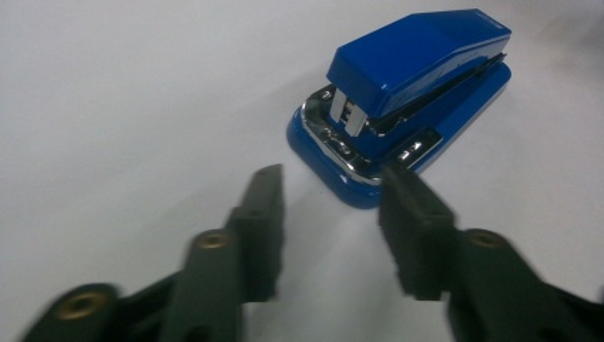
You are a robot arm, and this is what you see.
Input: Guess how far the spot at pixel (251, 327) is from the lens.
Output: approximately 104 millimetres
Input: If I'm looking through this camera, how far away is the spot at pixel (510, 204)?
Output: approximately 143 millimetres
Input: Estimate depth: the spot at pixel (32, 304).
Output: approximately 98 millimetres
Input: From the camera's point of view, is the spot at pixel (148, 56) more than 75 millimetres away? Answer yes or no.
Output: yes
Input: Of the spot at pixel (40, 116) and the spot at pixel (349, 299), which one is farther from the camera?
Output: the spot at pixel (40, 116)
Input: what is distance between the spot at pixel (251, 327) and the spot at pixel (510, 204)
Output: approximately 127 millimetres
